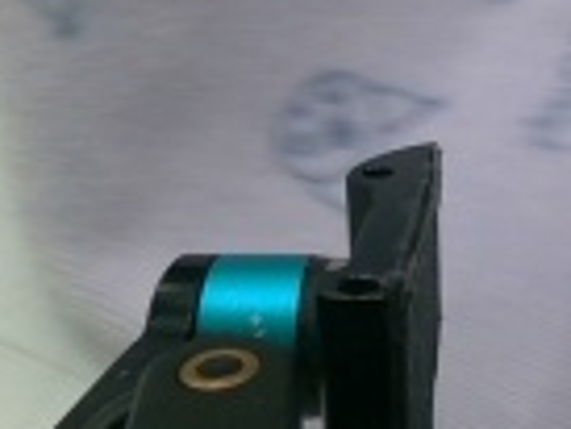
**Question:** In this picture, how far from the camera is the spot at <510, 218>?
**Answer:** About 13.9 cm from the camera.

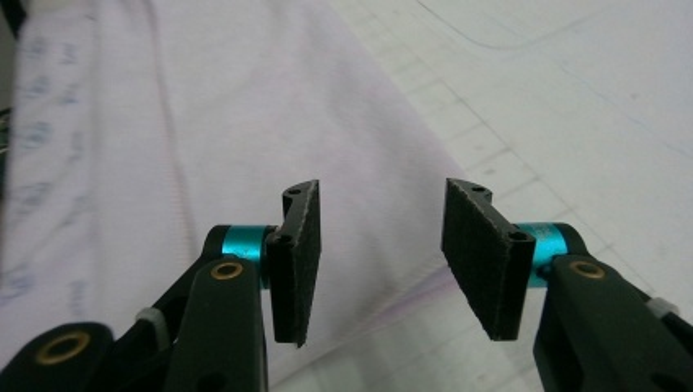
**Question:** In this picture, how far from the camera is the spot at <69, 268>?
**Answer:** About 16.5 cm from the camera.

